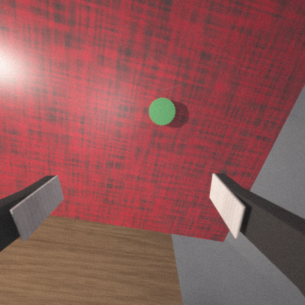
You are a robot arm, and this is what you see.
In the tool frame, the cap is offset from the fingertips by 3 centimeters to the right, 5 centimeters up and 10 centimeters forward.
